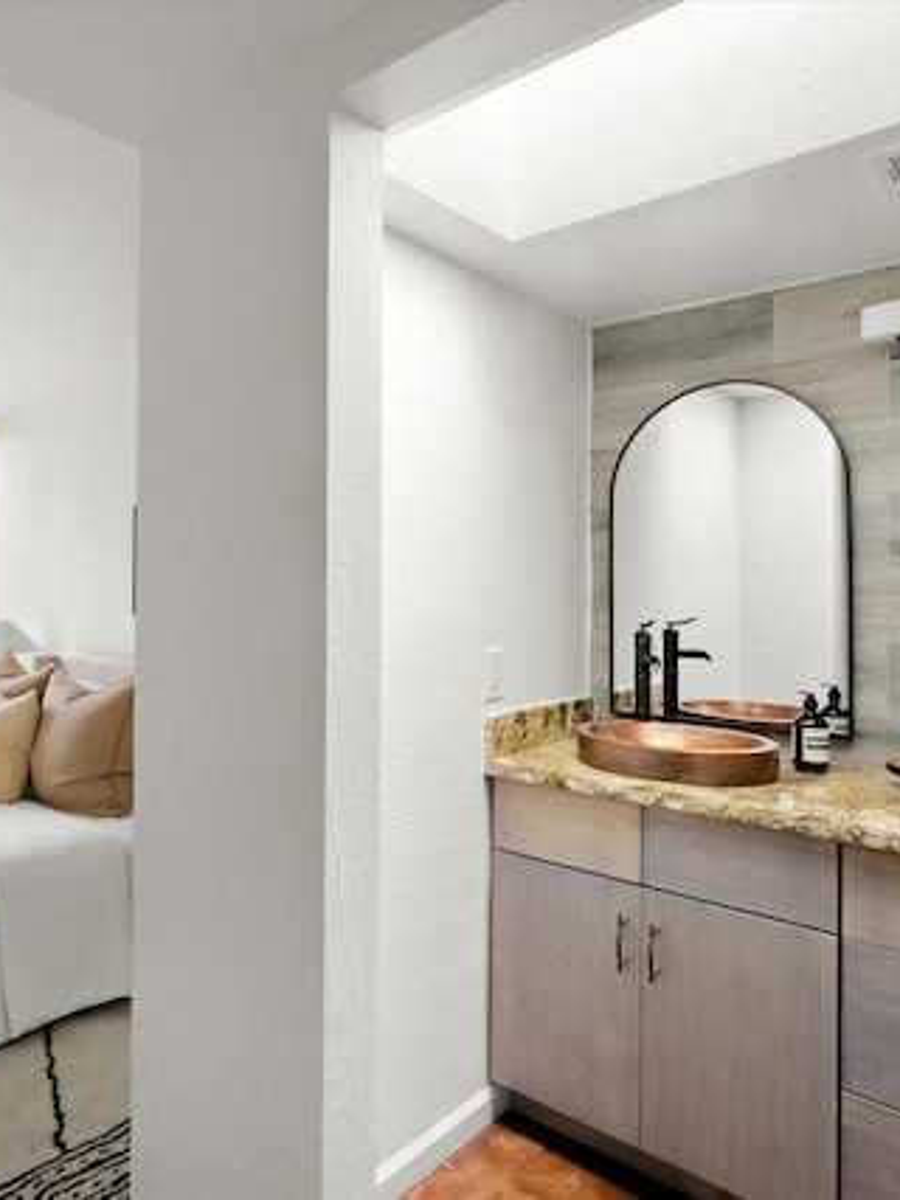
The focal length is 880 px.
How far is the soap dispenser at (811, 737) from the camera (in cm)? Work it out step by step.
Edge pixels: (812, 692), (812, 772)
True span ≈ 20.0 cm
Span in pixels = 772 - 692 = 80 px
Depth = focal length × true span / span in pixels = 880 × 20.0 / 80 = 220.0 cm
